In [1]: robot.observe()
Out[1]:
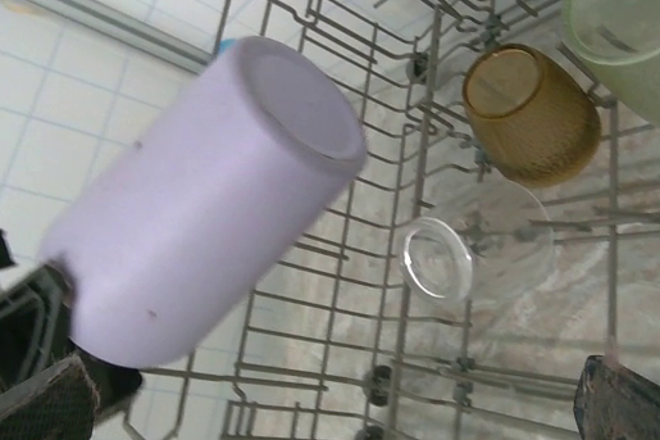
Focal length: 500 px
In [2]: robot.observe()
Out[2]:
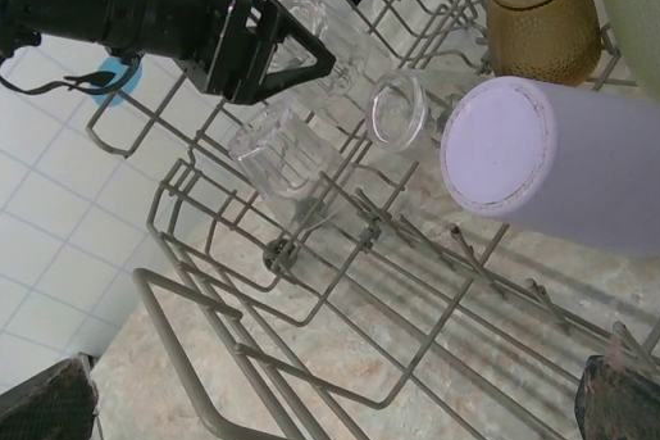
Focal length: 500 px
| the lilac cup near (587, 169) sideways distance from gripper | 104 mm to the right. |
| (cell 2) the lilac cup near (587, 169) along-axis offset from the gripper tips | 118 mm. |
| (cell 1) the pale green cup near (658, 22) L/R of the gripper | Right. |
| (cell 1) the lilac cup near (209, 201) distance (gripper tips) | 81 mm. |
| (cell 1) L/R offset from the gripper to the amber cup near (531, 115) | 111 mm to the right. |
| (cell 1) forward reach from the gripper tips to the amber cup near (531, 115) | 202 mm. |
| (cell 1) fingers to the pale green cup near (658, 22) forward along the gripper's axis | 135 mm. |
